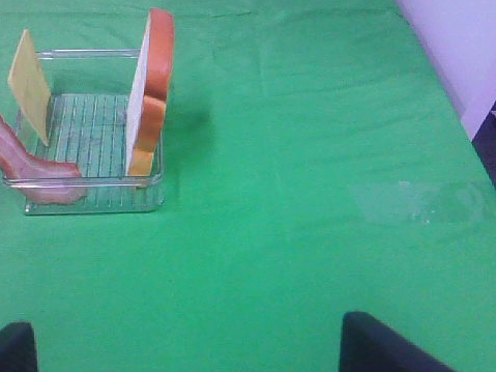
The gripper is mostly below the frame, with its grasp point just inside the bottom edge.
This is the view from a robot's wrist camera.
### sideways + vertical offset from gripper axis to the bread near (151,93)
0.7 inches to the left and 0.7 inches up in the gripper's own frame.

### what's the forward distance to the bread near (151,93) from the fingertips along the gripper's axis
About 12.4 inches, forward only.

